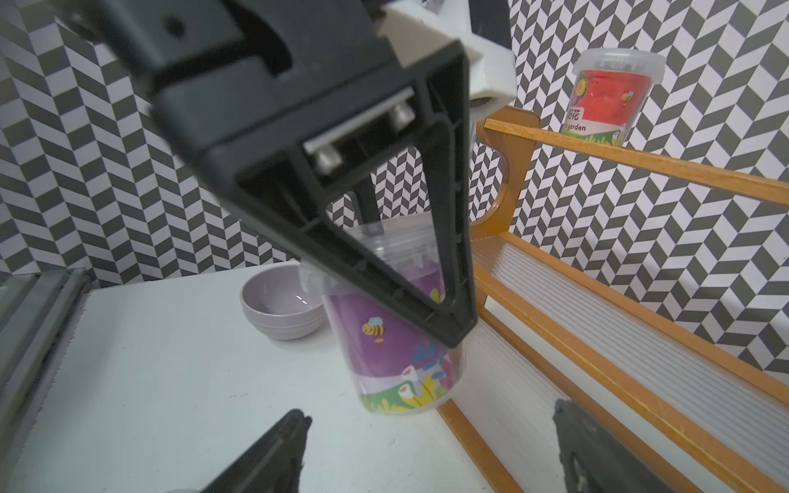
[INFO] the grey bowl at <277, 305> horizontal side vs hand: left
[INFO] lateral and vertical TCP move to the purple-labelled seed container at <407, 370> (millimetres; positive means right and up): (-5, 1)
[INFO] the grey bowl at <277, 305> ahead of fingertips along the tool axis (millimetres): 287
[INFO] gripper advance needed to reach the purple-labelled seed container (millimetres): 16
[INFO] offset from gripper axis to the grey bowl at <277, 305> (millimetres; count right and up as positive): (-208, -170)
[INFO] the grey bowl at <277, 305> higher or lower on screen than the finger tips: higher
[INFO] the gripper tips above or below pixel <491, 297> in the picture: below
